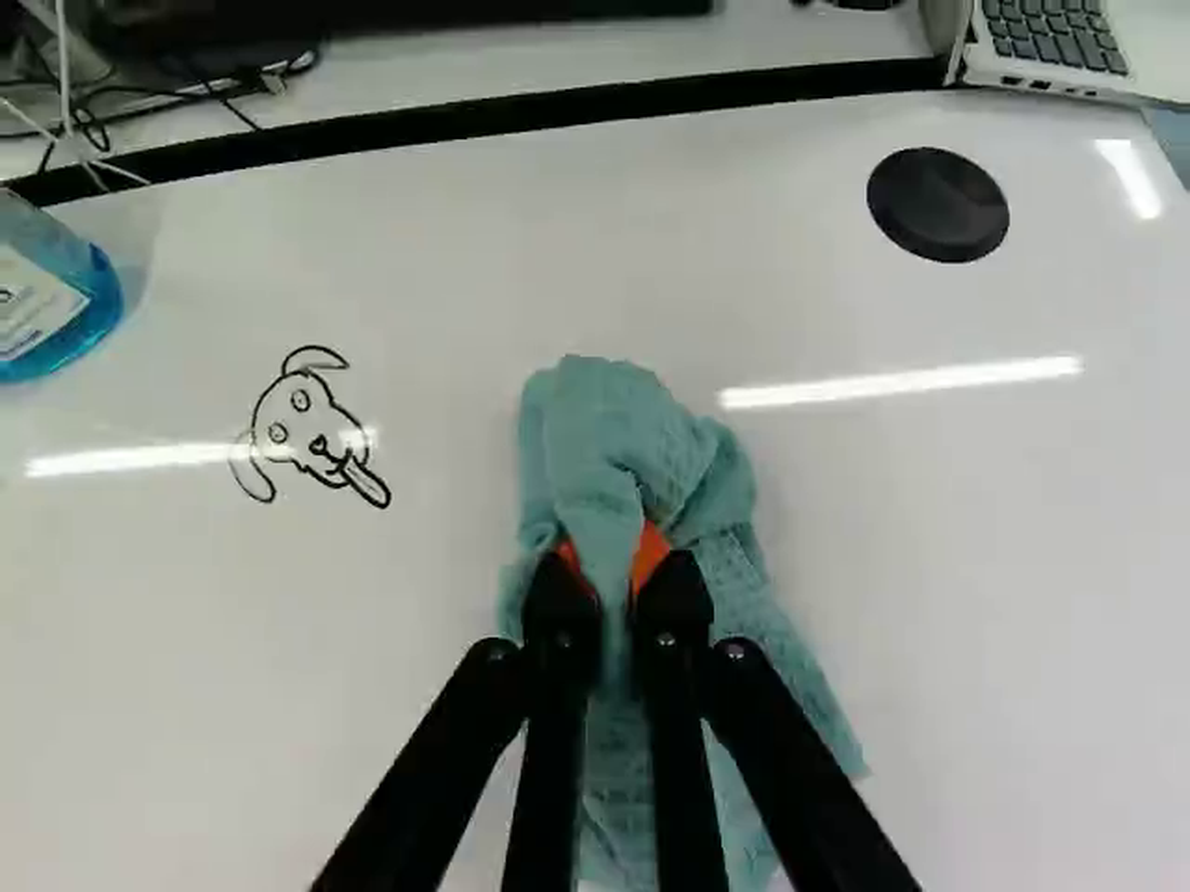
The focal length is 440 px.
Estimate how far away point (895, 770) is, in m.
0.204
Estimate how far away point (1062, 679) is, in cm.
21.4
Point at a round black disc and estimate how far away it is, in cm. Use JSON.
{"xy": [941, 207], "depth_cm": 28.0}
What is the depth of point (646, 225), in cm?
27.9
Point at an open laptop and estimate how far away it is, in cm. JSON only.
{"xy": [1058, 43], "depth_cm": 29.2}
